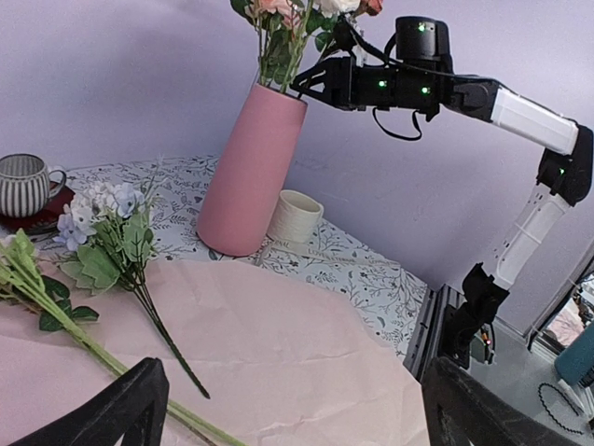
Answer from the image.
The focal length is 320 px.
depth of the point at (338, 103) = 39.9 centimetres
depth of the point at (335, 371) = 38.2 centimetres
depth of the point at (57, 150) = 49.0 centimetres
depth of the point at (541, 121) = 36.1 centimetres
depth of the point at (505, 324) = 69.3 centimetres
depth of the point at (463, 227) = 71.6 centimetres
